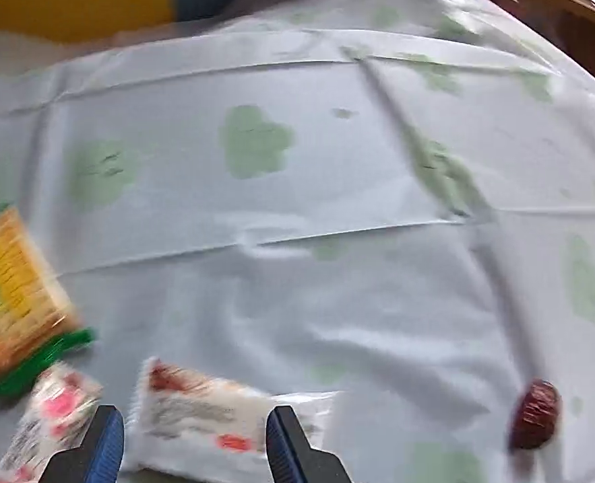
- Which is closer to the camera if you compare the tabletop located at <338, 159> and the dark red date located at <534, 414>? Reply in plain English.
- That would be the dark red date.
- the pink-and-white packet located at <51, 421> vs the yellow cracker pack located at <7, 290>, which is further away
Reply in plain English.
- I'd go with the yellow cracker pack.
- how far away is the white wrapped bar located at <210, 428> from the camera in this shot
Reply in plain English.
- Maybe 5.8 inches.
- For this image, determine the depth of the spot at <218, 383>. Reply in plain English.
- That's 6.3 inches.
- The spot at <474, 124> closer than 30 inches to the lens? (yes/no)
- Yes.
- whats closer to the camera the spot at <40, 16> or the spot at <323, 80>
Reply in plain English.
- That would be the spot at <323, 80>.
- Depth estimate for the spot at <253, 152>, please. Reply in plain English.
- It's about 9.8 inches away.
- Estimate the true distance between the yellow cracker pack located at <7, 290> and the pink-and-white packet located at <51, 421>. Reply in plain English.
- Just about 2.8 inches.
